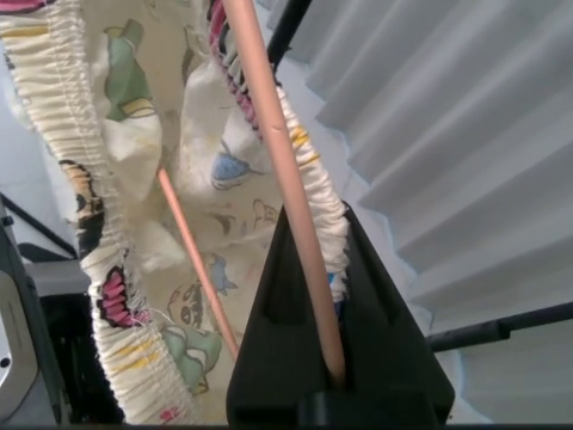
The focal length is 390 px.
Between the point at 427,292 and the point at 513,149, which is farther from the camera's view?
the point at 427,292

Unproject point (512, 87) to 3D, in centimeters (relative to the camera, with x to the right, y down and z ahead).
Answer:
(59.9, -33.7, 102.1)

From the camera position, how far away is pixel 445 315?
1.347 m

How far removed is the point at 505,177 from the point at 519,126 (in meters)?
0.142

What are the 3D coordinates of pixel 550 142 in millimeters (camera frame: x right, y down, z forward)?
(667, -182, 972)

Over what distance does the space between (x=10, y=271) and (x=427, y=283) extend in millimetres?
1262

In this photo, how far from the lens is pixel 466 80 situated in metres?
1.139

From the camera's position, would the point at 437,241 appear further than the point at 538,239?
Yes

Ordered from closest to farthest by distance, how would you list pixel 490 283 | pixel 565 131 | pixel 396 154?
pixel 565 131 → pixel 490 283 → pixel 396 154

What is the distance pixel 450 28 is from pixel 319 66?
62.3 centimetres

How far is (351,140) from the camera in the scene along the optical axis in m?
1.609

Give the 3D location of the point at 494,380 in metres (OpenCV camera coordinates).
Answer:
(0.679, 0.540, 1.254)

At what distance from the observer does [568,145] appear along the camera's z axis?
939 mm

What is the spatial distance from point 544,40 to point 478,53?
0.177m

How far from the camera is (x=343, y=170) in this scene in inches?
62.52

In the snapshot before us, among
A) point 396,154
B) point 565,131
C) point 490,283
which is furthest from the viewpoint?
point 396,154

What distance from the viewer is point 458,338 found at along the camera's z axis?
643 millimetres

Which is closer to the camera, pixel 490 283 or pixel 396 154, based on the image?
pixel 490 283

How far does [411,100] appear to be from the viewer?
1307 millimetres

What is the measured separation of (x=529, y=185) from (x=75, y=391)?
3.914 feet

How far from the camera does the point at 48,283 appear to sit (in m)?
0.782

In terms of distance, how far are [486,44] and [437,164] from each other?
37.4cm

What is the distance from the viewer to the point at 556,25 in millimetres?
913
